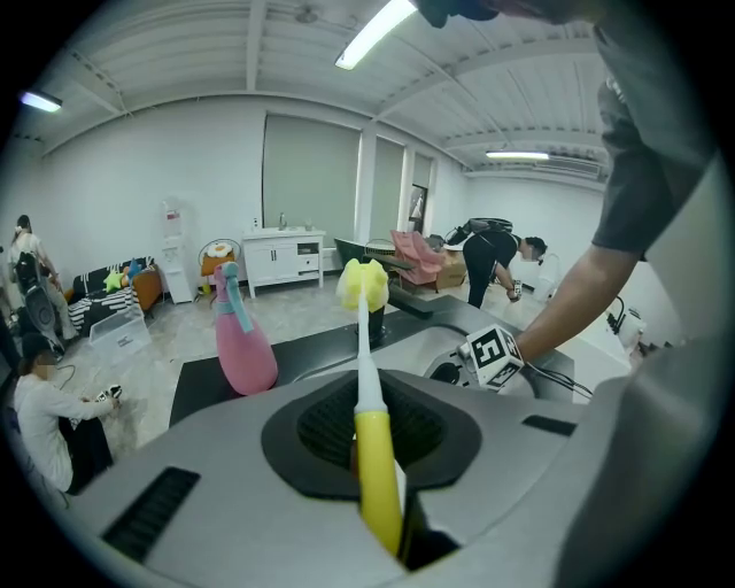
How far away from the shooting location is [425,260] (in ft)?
8.24

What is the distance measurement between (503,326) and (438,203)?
13.405ft

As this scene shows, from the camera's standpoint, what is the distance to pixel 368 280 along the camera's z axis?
183 mm

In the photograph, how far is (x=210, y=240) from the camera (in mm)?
1810

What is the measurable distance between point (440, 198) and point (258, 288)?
4.17 metres

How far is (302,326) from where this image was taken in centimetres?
161.2

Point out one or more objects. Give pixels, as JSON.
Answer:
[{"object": "brush", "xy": [368, 379]}]

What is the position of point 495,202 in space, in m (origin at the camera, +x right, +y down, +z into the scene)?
(3.278, -2.178, 3.522)

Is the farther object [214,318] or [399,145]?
[399,145]

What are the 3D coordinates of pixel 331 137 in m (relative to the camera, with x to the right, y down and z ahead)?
(-0.550, -2.389, 2.187)

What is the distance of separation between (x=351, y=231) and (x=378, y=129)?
1935 millimetres

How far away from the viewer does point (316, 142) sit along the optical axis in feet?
6.96

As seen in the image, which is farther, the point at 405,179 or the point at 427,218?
the point at 427,218

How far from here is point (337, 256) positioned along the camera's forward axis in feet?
9.47

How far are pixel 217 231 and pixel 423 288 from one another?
3115 mm

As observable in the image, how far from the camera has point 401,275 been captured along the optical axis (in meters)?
2.40

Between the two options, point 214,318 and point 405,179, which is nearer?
point 214,318

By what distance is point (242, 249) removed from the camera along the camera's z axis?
82.13 inches
